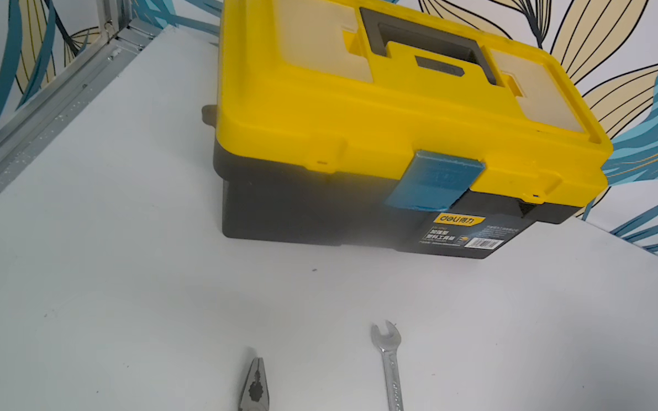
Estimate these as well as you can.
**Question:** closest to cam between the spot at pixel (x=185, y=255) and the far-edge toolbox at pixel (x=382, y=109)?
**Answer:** Going with the far-edge toolbox at pixel (x=382, y=109).

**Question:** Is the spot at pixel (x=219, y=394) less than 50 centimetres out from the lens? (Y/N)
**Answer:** Y.

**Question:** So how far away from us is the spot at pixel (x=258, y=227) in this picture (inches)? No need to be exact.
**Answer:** The spot at pixel (x=258, y=227) sits about 14 inches away.

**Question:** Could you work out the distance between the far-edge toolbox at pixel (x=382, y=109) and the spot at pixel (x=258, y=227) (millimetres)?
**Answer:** Approximately 158 millimetres.

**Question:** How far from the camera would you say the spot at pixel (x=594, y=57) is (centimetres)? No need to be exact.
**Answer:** 49 centimetres, roughly.

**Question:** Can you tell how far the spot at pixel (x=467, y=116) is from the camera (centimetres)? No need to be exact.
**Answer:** Somewhere near 30 centimetres.

